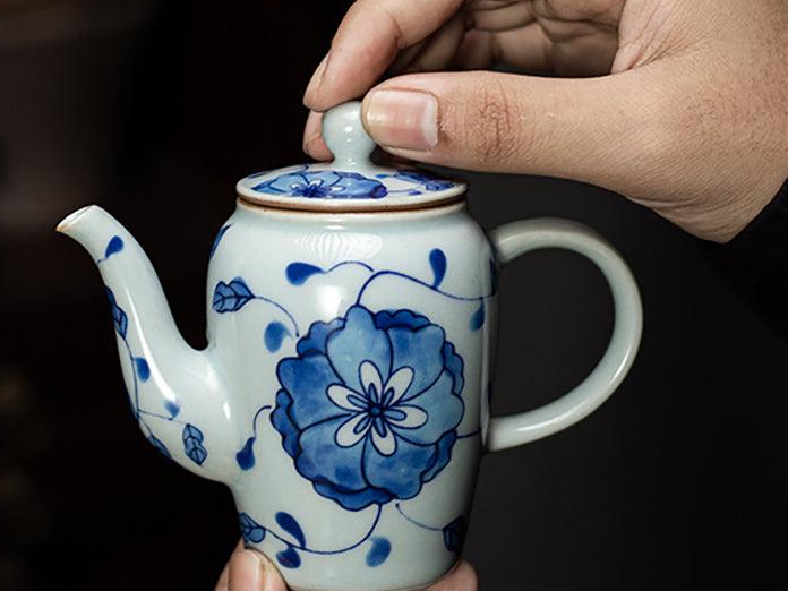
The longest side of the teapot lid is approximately 1.9 inches.
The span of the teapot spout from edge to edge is 0.8 inches.
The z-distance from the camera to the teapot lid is 17.1 inches.
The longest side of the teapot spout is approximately 2.6 inches.
